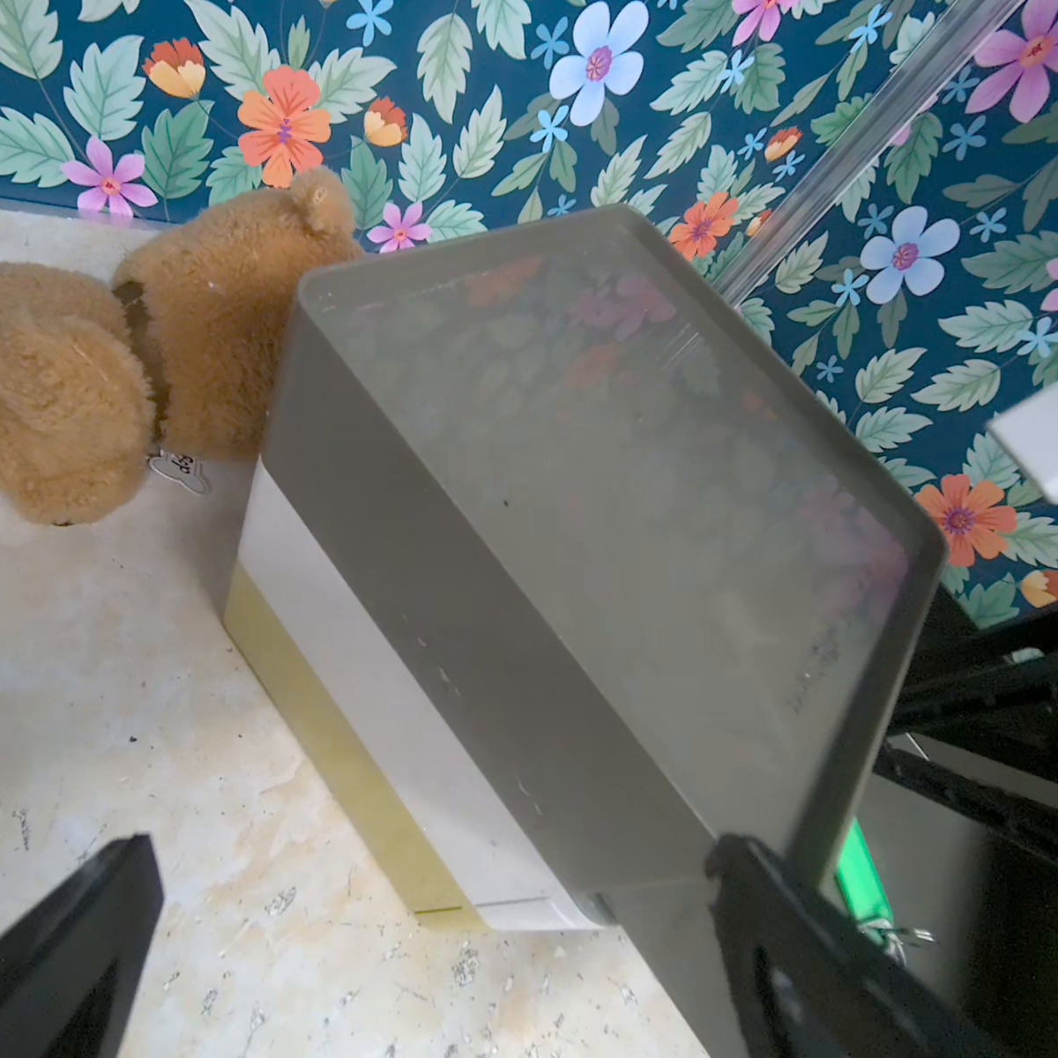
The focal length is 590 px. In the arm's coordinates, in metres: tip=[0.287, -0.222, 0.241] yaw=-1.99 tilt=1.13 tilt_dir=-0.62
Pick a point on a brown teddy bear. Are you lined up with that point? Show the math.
Brown teddy bear: pixel (33, 372)
Where the gripper would land if it went straight down: (247, 943)
Gap right in the image ≈ -0.133 m
Gap up in the image ≈ 0.173 m
Image right, in the arm's axes = (cos(yaw), sin(yaw)) = (cos(-1.99), sin(-1.99)) = (-0.407, -0.913)
Image up, in the arm's axes = (-sin(yaw), cos(yaw)) = (0.913, -0.407)
Move = gap right × image right + gap up × image up = -0.133 × (-0.407, -0.913) + 0.173 × (0.913, -0.407) = (0.212, 0.051) m
Target = tip + move = (0.287, -0.222) + (0.212, 0.051) = (0.499, -0.171) m
Length of the move = √(0.212² + 0.051²) = 0.218 m
Lined up (within 0.02 m)? 0.218 ≥ 0.02, so no
